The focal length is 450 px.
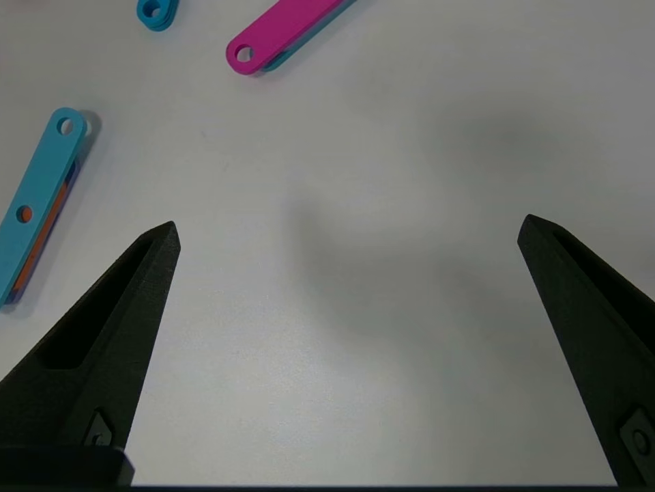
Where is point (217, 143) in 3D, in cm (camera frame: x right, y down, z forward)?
(-5.7, -5.2, 22.7)

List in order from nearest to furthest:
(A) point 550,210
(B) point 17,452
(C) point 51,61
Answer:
1. (B) point 17,452
2. (A) point 550,210
3. (C) point 51,61

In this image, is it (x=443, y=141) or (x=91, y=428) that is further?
(x=443, y=141)

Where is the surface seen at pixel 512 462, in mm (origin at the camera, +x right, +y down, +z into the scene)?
(82, 96, 197)

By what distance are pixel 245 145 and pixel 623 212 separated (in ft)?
0.59

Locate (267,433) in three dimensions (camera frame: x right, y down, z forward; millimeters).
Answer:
(-29, 89, 210)

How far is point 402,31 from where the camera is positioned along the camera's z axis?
0.731 feet

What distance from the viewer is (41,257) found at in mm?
232

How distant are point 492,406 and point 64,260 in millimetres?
225

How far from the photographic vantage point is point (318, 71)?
0.23 metres

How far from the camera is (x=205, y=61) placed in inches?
9.15

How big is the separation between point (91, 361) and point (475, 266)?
172 millimetres

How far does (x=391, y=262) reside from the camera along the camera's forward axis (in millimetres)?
212

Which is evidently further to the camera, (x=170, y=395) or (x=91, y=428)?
(x=170, y=395)

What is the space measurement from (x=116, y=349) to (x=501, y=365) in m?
0.17

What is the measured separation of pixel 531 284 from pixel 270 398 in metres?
0.13

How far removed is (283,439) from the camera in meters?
0.21

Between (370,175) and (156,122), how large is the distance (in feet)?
0.38

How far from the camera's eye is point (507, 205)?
0.21m

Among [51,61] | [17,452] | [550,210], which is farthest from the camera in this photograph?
[51,61]

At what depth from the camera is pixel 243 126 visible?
227 millimetres

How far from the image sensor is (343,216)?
217mm

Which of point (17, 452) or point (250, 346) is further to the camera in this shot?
point (250, 346)
